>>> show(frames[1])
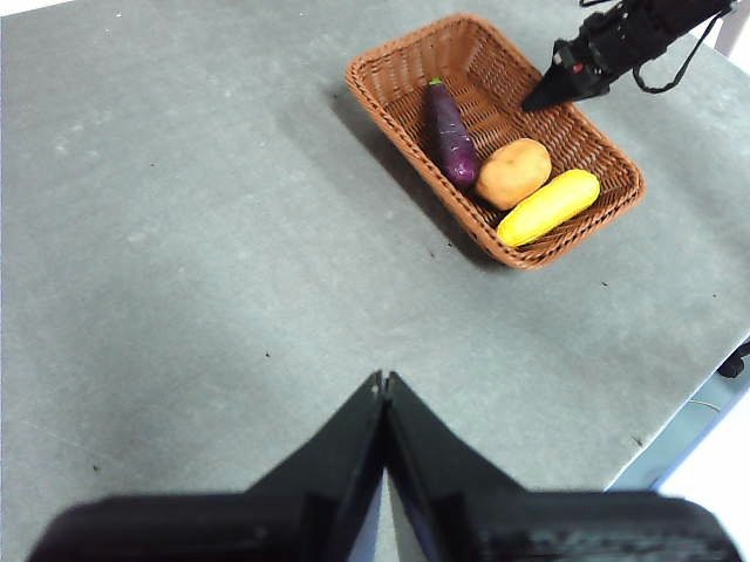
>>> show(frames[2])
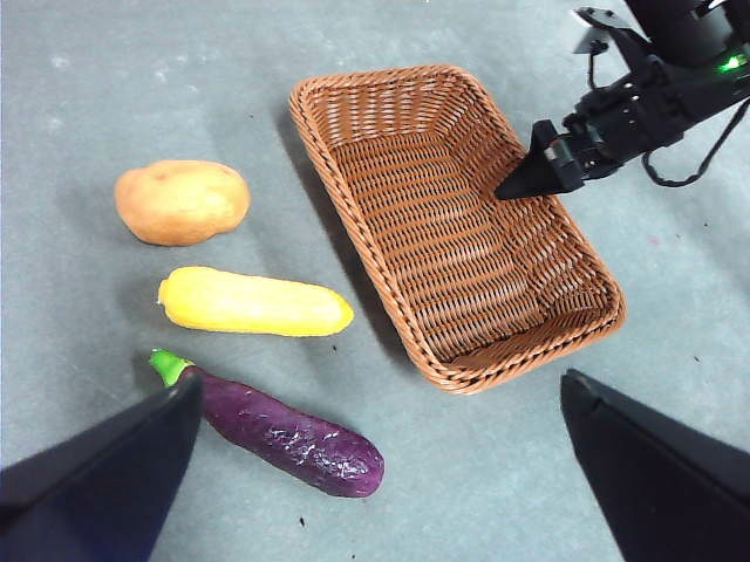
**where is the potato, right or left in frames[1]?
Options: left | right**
right

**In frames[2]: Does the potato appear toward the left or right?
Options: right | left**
left

